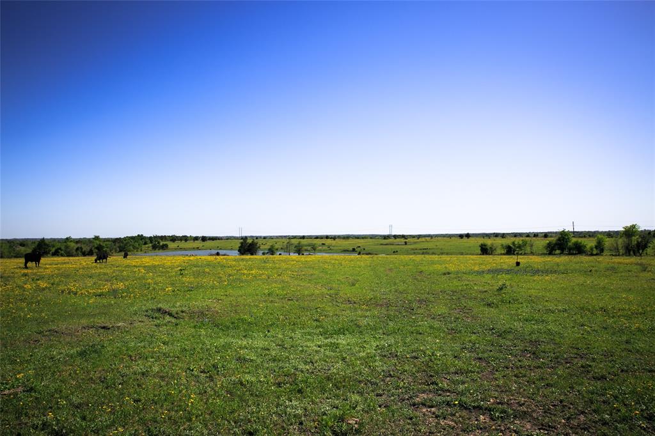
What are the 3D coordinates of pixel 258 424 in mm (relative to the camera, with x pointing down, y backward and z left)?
(6201, -9711, 2080)

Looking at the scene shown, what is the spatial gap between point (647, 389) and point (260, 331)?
16.5 metres

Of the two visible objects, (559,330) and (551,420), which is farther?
(559,330)

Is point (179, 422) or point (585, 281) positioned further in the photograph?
point (585, 281)

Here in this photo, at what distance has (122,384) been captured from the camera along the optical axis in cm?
1223

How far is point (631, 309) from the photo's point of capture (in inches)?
840

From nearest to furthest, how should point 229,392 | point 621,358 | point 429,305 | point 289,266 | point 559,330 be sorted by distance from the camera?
1. point 229,392
2. point 621,358
3. point 559,330
4. point 429,305
5. point 289,266

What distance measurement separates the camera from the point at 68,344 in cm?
1648

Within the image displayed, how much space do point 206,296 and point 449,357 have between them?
20.2 metres

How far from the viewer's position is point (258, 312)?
22.4 meters

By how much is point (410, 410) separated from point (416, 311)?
41.2 ft

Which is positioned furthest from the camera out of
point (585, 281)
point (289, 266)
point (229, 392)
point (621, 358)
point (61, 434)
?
point (289, 266)

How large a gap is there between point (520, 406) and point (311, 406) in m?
6.77

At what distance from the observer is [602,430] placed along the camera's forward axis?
910cm

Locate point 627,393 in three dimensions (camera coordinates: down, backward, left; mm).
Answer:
(5892, -10875, -10057)

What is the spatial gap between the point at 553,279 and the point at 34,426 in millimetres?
40802

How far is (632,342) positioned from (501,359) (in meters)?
7.35

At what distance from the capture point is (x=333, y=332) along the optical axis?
718 inches

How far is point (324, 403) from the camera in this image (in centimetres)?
1087

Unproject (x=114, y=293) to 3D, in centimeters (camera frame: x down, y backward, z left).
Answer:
(673, -2903, 1911)

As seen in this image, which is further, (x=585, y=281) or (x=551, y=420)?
(x=585, y=281)

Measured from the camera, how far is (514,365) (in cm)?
1349

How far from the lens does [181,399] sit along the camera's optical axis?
1116cm
